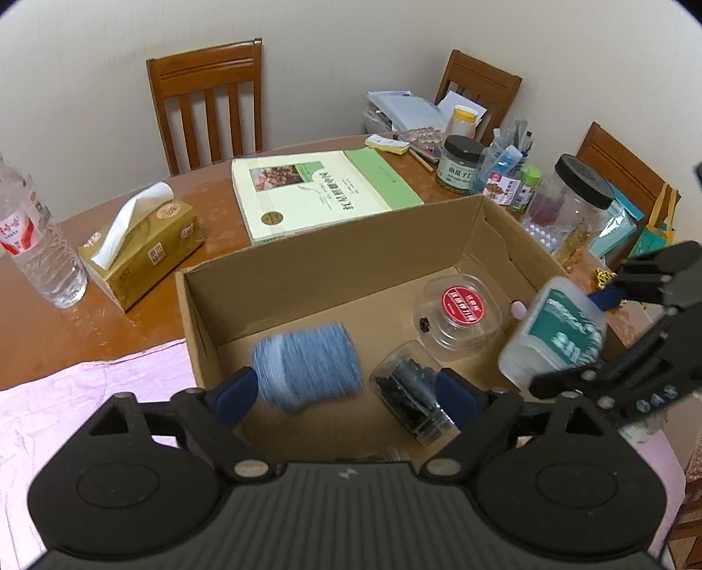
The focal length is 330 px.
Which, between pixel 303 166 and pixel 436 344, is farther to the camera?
pixel 303 166

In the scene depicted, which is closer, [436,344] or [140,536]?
[140,536]

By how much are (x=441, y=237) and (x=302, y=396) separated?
0.20 m

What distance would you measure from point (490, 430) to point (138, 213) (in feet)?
1.13

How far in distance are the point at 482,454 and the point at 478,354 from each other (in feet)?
0.83

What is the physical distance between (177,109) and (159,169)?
0.23m

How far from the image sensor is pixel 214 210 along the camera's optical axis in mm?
395

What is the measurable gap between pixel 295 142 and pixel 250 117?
0.702 feet

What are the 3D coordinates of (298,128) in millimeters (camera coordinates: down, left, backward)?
(-629, 180, -1104)

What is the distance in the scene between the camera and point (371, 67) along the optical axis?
40.28 inches

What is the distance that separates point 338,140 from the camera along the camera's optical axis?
541mm

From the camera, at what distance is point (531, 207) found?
0.38 m

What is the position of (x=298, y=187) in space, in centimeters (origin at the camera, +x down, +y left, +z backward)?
(-14.1, 6.2, -40.4)

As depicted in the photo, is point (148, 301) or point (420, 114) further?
point (420, 114)

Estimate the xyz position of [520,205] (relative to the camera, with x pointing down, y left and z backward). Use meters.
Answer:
(-0.140, -0.268, -0.439)

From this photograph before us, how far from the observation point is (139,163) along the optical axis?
890 mm

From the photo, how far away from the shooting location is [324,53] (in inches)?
35.91

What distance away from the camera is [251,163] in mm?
422

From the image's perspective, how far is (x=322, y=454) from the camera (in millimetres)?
229

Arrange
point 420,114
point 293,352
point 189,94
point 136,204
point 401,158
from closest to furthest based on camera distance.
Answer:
point 293,352
point 136,204
point 401,158
point 189,94
point 420,114

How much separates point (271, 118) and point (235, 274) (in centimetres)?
103.1

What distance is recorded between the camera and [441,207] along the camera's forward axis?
0.27 meters

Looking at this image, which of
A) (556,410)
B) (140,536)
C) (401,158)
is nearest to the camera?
(140,536)
